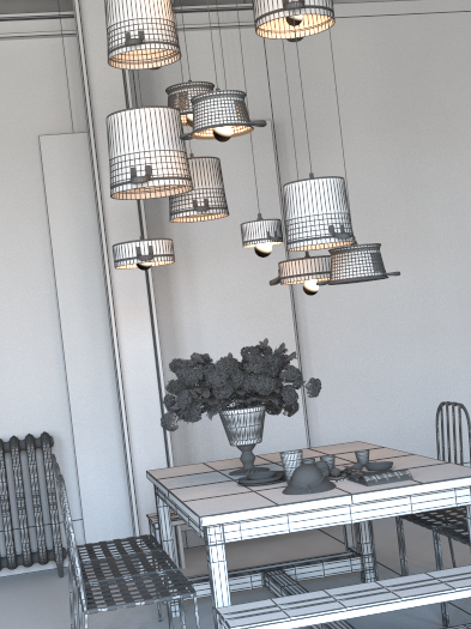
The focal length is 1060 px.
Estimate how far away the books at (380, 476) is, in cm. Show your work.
Edges: (347, 478), (409, 470)
True size ≈ 26.6 cm
Size in pixels = √((409 - 347)² + (478 - 470)²) = 63 px
Depth = focal length × true size / size in pixels = 1060 × 26.6 / 63 = 447.6 cm
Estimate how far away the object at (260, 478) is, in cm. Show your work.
Edges: (237, 478), (284, 476)
True size ≈ 21.8 cm
Size in pixels = √((284 - 237)² + (478 - 476)²) = 47 px
Depth = focal length × true size / size in pixels = 1060 × 21.8 / 47 = 491.7 cm
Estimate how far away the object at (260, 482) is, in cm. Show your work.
Edges: (236, 482), (284, 474)
True size ≈ 22.3 cm
Size in pixels = √((284 - 236)² + (482 - 474)²) = 49 px
Depth = focal length × true size / size in pixels = 1060 × 22.3 / 49 = 482.4 cm
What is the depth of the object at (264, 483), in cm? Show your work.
Edges: (237, 483), (285, 479)
True size ≈ 22.2 cm
Size in pixels = √((285 - 237)² + (483 - 479)²) = 48 px
Depth = focal length × true size / size in pixels = 1060 × 22.2 / 48 = 490.2 cm
